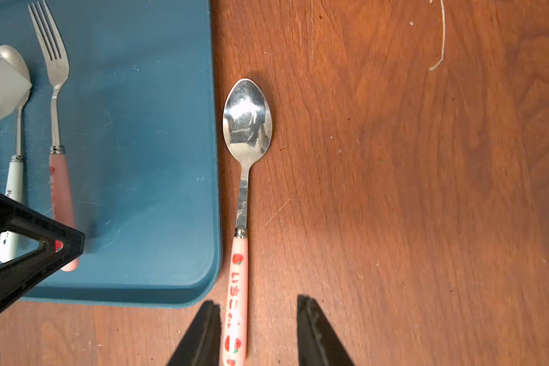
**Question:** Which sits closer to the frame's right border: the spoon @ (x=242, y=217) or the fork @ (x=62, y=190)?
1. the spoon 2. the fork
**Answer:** 1. the spoon

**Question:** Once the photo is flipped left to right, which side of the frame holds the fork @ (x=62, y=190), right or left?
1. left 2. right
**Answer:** 2. right

